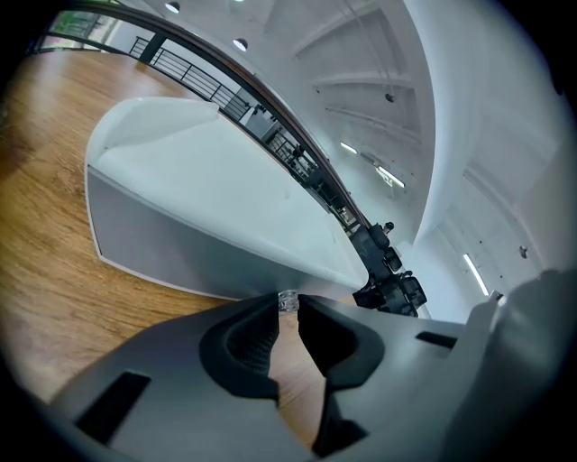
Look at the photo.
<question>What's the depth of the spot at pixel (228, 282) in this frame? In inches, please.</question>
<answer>Estimated at 3.7 inches.</answer>
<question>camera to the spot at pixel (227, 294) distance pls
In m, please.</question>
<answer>Estimated at 0.102 meters.</answer>
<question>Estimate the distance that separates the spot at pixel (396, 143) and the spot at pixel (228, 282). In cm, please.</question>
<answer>Roughly 557.2 centimeters.</answer>
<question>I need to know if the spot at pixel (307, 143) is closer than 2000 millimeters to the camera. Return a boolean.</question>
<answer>true</answer>
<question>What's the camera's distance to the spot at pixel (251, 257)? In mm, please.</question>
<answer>77 millimeters from the camera.</answer>
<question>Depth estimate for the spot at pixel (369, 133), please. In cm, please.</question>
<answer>413.6 centimeters or so.</answer>
